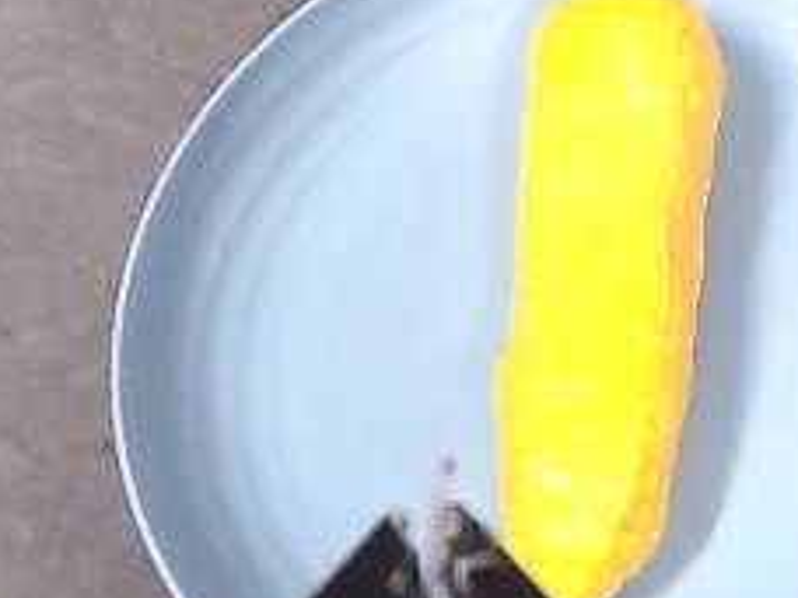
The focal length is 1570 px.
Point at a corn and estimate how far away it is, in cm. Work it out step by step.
Pixel: (624, 75)
Endpoints: (515, 285), (696, 305)
Span in the image = √((696 − 515)² + (305 − 285)²) = 182 px
Real span ≈ 3.5 cm
Depth = focal length × real span / span in the image = 1570 × 3.5 / 182 = 30.2 cm
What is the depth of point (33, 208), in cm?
38.4
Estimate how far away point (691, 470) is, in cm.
31.0
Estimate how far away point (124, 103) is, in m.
0.393
